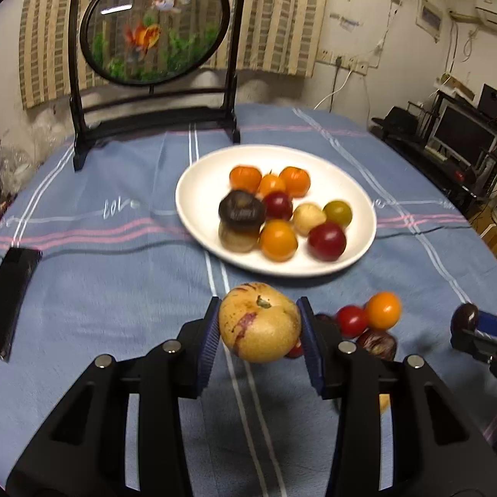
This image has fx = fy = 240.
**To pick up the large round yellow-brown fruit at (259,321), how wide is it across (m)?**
Looks like 0.039 m.

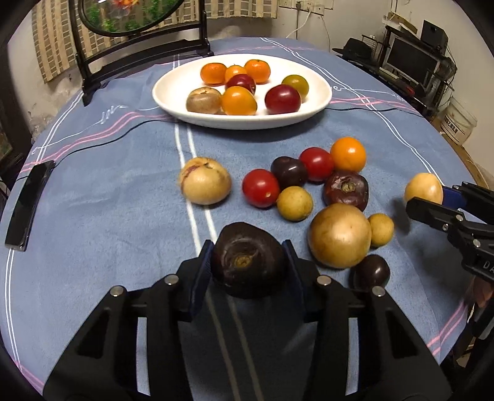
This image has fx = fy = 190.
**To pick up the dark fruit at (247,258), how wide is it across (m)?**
Looks like 0.044 m.

